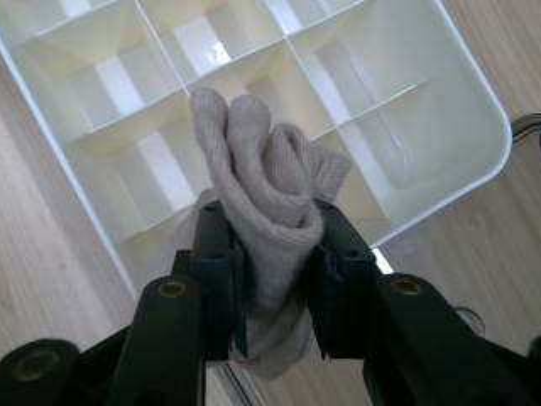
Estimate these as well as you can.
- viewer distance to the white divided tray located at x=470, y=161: 0.22 meters
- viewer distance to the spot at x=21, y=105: 0.22 meters
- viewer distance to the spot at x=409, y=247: 0.26 meters
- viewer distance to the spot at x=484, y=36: 0.29 meters
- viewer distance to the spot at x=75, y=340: 0.21 meters
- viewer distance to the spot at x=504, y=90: 0.29 meters
